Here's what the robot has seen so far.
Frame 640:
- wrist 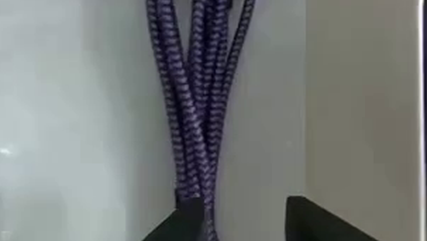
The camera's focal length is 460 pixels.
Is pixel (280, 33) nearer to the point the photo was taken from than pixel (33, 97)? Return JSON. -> {"result": false}
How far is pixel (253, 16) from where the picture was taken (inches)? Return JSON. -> {"result_in": 6.7}
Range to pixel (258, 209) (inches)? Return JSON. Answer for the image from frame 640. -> {"result_in": 6.5}
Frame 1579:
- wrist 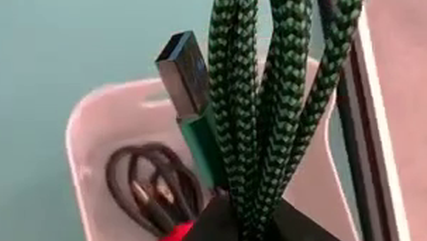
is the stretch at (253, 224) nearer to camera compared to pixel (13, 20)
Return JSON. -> {"result": true}
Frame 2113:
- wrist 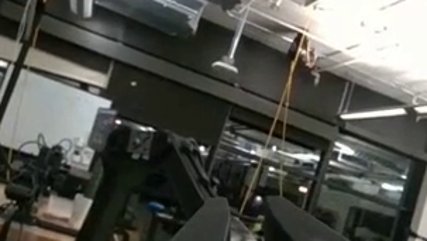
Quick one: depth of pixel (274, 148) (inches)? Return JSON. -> {"result_in": 193.2}
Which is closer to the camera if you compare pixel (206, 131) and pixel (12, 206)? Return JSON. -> {"result": "pixel (12, 206)"}
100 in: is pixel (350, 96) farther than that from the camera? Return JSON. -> {"result": true}
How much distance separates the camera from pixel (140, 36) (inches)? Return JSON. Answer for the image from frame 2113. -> {"result_in": 188.4}
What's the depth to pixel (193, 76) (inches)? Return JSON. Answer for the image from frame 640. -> {"result_in": 6.2}
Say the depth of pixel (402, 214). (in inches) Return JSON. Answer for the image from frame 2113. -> {"result_in": 194.5}
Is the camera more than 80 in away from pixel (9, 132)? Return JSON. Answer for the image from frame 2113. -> {"result": true}
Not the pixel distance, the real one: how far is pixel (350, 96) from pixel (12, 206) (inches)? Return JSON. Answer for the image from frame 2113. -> {"result_in": 161.1}
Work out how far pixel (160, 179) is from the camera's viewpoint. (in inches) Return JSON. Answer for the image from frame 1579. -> {"result_in": 10.4}
